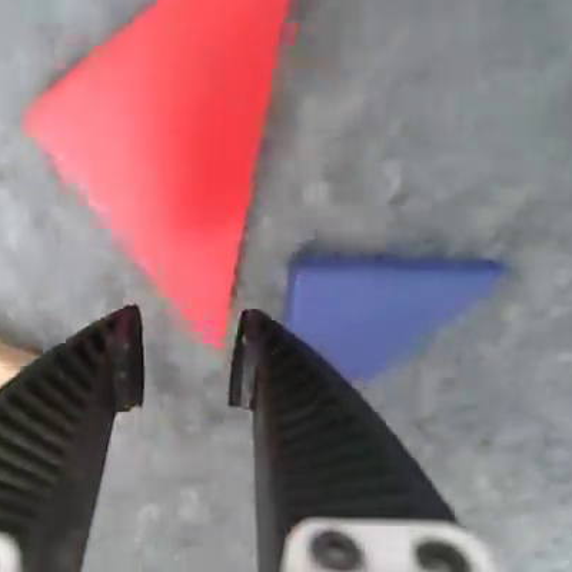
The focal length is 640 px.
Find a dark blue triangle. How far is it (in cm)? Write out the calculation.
Location: (375, 309)
Edges: (392, 362), (395, 256)
Apparent size = sqrt((395 - 392)^2 + (362 - 256)^2) = 106 px
Actual size: about 2.7 cm
Distance from the camera = focal length * actual size / apparent size = 640 * 2.7 / 106 = 16.3 cm
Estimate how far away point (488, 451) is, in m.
0.178
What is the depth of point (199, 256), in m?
0.150
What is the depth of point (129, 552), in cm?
19.2
